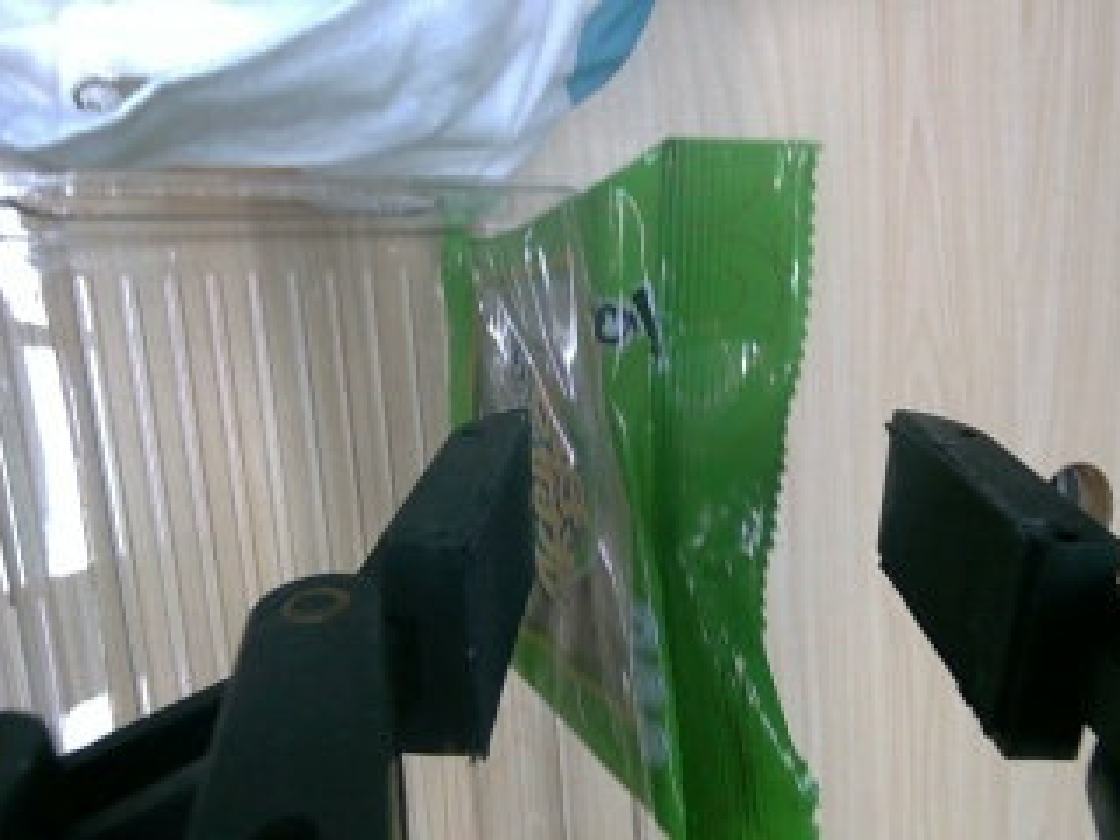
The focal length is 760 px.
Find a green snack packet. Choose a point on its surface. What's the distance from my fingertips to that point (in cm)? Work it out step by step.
Where the fingertips would meet: pixel (702, 478), depth ≈ 11.2 cm
Green snack packet: pixel (631, 306), depth ≈ 10.8 cm
Ahead = object depth - fingertip depth = 10.8 - 11.2 = -0.4 cm
Right of the fingertips ≈ -1.0 cm
Down from the fingertips ≈ -2.5 cm
Distance = √(ahead² + right² + down²) = √((-0.4)² + (-1.0)² + (-2.5)²) = 2.7 cm
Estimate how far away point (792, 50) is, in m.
0.26
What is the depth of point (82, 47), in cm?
13.4
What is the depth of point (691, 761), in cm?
11.4
